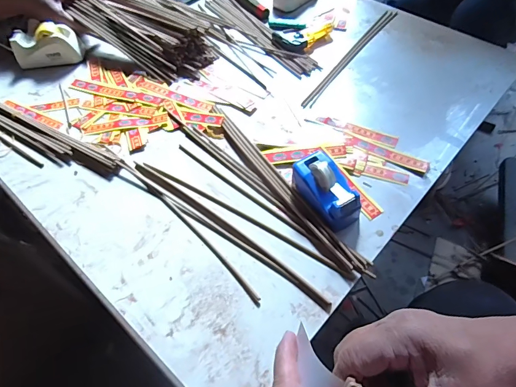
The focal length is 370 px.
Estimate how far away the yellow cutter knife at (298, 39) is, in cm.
73.5
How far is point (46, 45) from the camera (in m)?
0.680
